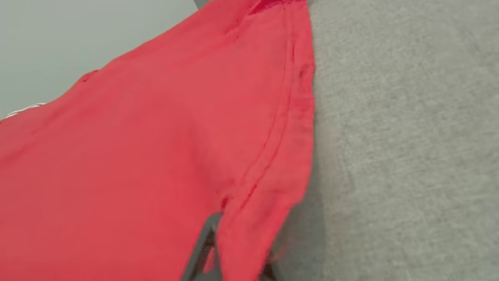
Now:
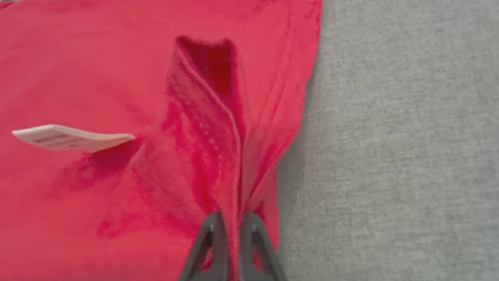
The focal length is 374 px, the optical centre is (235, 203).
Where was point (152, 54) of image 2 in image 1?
[124, 238]
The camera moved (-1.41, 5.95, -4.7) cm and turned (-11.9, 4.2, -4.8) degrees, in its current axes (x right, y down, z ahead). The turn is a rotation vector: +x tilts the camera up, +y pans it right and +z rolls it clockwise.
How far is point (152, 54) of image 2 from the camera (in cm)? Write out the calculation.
Same point in image 1: (124, 238)
Lens distortion: small
With the camera's turn undone = (124, 238) rotated by (11.9, -4.2, 4.8) degrees = (93, 149)
Parallax in y = 149 - 54 = 95 px
Pixels from centre = 149 - 203 = -54 px
Depth = (focal length · move down - pixels from centre · move ahead) / parallax = (374 · 5.95 - (-54) · (-4.7)) / 95 = (2225.3 - 253.8) / 95 = 1971.5 / 95 = 20.8 cm
